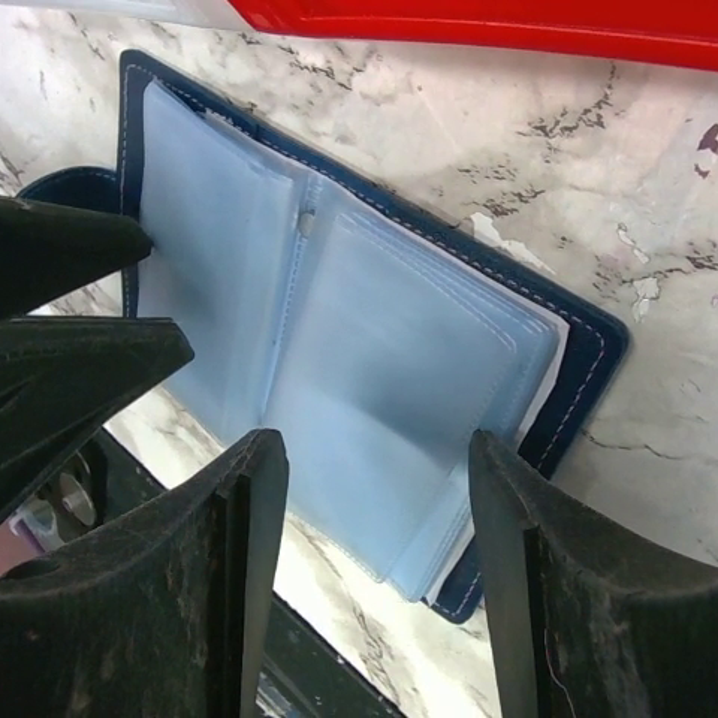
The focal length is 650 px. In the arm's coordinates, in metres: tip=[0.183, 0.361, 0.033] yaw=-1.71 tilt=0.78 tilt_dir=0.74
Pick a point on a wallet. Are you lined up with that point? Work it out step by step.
Wallet: pixel (383, 340)
Where the gripper would land if lowered vertically: (410, 422)
Error right in the picture ≈ -0.008 m
Error up in the picture ≈ 0.020 m
Picture right, in the arm's axes = (cos(yaw), sin(yaw)) = (cos(-1.71), sin(-1.71)) = (-0.139, -0.990)
Picture up, in the arm's axes = (-sin(yaw), cos(yaw)) = (0.990, -0.139)
Move = error right · picture right + error up · picture up = -0.008 · (-0.139, -0.990) + 0.020 · (0.990, -0.139) = (0.021, 0.005) m
New position = tip + move = (0.183, 0.361) + (0.021, 0.005) = (0.204, 0.366) m
Length of the move = √(0.021² + 0.005²) = 0.022 m
Lined up (within 0.02 m)? 0.022 ≥ 0.02, so no
